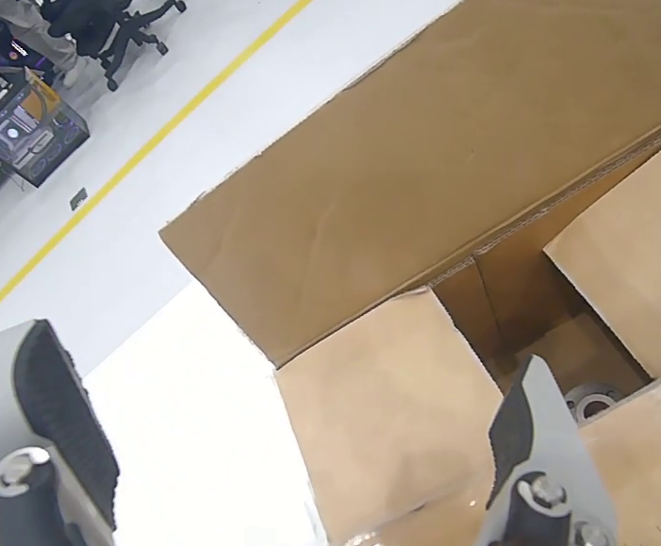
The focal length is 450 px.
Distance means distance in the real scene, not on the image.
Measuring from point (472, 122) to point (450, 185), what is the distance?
1.32 inches

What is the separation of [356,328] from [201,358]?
33.0 cm

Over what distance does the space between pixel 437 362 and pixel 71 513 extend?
21.3cm

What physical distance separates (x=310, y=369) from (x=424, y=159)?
5.56 inches

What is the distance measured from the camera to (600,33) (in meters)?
0.239

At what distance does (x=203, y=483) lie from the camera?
18.22 inches

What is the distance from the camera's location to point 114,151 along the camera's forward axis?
2264 mm

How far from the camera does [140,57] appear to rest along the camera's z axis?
2.668 m

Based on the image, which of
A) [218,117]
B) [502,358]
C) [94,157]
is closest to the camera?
[502,358]

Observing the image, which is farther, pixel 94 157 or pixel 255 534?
pixel 94 157

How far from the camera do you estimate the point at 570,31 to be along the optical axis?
0.237 meters

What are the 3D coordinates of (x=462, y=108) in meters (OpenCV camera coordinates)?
(0.067, -0.083, 0.247)

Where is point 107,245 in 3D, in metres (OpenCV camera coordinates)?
(-0.957, -0.124, 1.890)

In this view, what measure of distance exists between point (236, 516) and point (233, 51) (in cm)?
223.4

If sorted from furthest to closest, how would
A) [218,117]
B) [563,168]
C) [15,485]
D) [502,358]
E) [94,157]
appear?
1. [94,157]
2. [218,117]
3. [502,358]
4. [563,168]
5. [15,485]

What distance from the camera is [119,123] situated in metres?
2.390

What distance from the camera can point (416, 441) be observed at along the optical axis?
235mm

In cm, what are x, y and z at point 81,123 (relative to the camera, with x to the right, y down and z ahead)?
(-139.4, -84.7, 250.6)

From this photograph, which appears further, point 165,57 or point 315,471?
point 165,57

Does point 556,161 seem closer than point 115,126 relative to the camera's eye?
Yes

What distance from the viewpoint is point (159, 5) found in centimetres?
290.0

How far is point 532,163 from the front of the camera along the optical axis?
0.875 feet

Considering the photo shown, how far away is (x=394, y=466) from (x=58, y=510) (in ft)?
0.648
